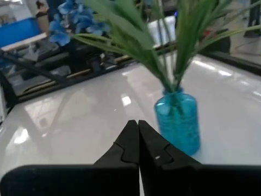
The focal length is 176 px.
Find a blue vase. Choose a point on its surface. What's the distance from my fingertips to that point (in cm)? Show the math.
Where the fingertips would meet: pixel (138, 129), depth ≈ 10.9 cm
Blue vase: pixel (178, 122), depth ≈ 25.9 cm
Forward = object depth − fingertip depth = 25.9 − 10.9 = 15.0 cm
Right of the fingertips ≈ 7.4 cm
Down from the fingertips ≈ 1.5 cm
Distance = √(forward² + right² + down²) = √(15.0² + 7.4² + 1.5²) = 16.8 cm
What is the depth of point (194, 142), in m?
0.276
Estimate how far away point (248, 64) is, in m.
0.450
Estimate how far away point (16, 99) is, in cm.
69.9
